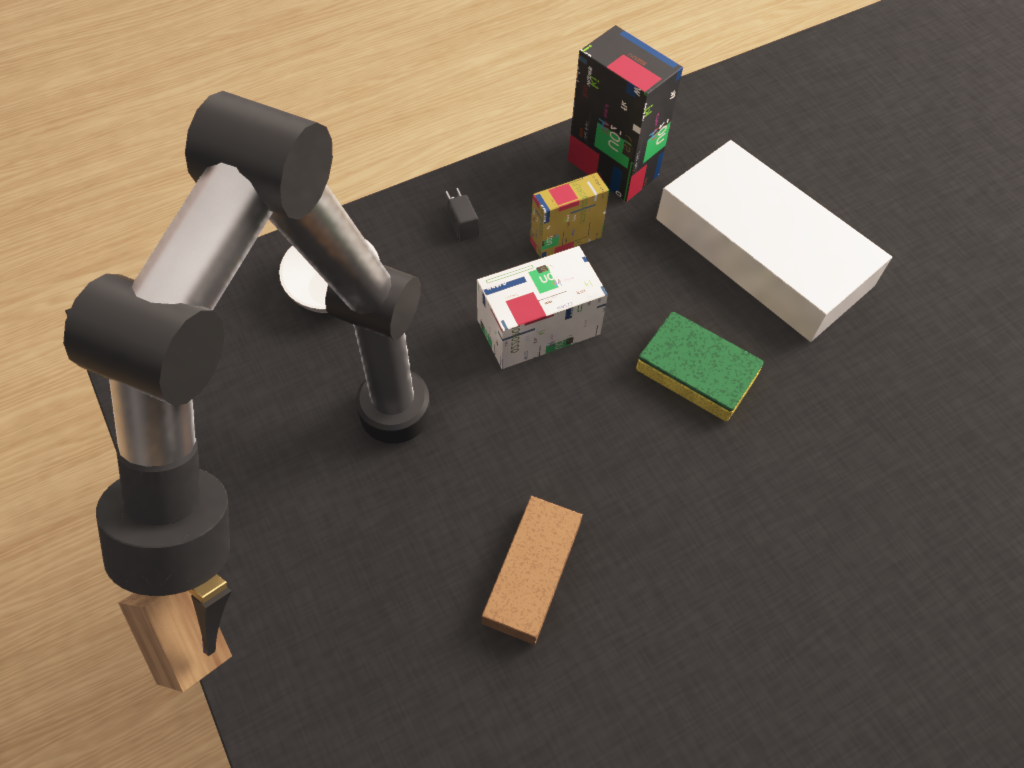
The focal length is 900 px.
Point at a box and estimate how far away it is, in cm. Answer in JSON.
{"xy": [540, 306], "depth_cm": 87.4}
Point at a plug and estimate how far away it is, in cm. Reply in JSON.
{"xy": [463, 217], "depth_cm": 97.9}
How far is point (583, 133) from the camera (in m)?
1.016
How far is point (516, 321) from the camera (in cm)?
86.4
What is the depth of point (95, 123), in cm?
234.5
